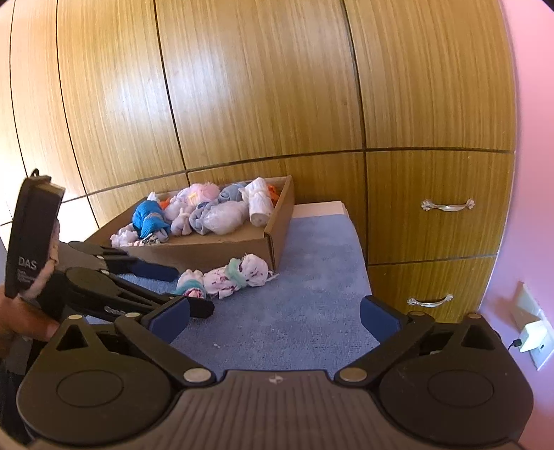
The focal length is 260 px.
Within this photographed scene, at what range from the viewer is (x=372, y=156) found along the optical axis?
408mm

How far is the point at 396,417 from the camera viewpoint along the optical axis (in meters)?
0.038

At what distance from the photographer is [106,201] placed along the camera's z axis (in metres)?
0.547

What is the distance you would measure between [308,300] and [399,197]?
11.80 inches

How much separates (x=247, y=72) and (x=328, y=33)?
0.146 m

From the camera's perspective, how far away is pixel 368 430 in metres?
0.036

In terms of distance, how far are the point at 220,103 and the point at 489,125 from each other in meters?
0.480

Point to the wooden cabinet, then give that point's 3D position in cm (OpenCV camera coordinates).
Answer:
(259, 84), at (-2.9, -22.9, 38.5)

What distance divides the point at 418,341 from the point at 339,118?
386mm

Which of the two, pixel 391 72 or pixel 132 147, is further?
pixel 132 147

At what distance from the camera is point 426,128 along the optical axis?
0.364 meters

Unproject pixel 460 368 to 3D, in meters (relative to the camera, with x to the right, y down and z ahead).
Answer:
(0.048, 0.037, 0.048)

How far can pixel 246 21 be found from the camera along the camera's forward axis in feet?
1.097

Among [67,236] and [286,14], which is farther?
[67,236]

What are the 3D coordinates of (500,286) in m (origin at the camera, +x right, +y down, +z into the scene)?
(0.509, 0.132, 0.423)

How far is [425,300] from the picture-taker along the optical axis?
519mm

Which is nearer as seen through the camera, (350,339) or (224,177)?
(350,339)

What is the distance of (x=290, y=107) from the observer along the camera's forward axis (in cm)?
39.5
